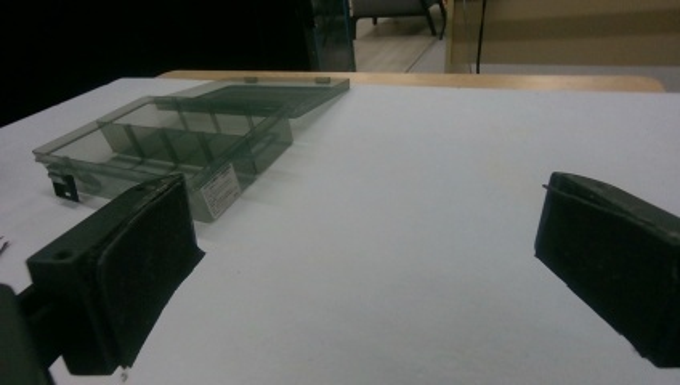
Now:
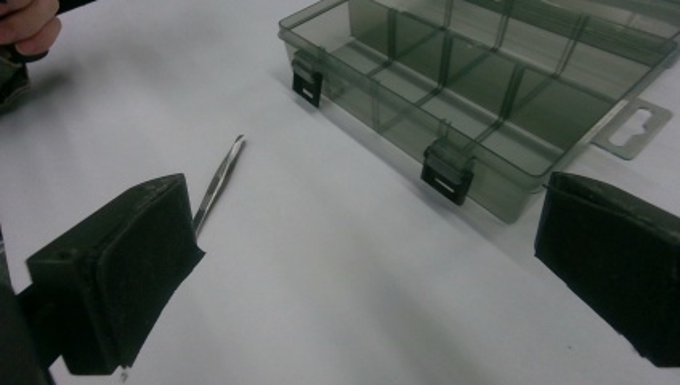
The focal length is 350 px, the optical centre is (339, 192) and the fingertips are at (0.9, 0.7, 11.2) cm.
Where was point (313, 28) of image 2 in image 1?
[72, 150]
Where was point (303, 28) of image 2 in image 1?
[62, 151]
